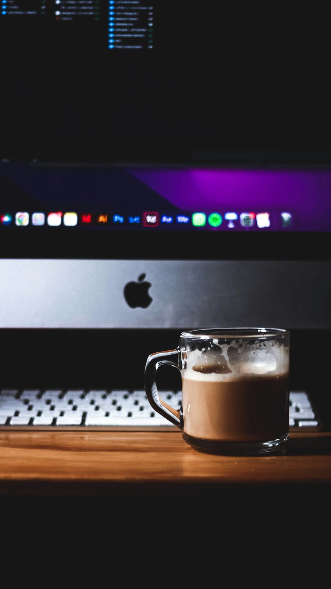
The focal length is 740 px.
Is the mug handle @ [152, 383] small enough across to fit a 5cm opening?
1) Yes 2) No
1

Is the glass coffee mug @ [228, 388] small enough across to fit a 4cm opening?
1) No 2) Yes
1

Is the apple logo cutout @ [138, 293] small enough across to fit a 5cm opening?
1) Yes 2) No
1

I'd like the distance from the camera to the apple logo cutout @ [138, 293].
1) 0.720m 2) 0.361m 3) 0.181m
1

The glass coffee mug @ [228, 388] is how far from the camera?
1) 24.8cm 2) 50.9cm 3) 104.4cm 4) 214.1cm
2

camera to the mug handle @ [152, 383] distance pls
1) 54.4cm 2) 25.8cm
1

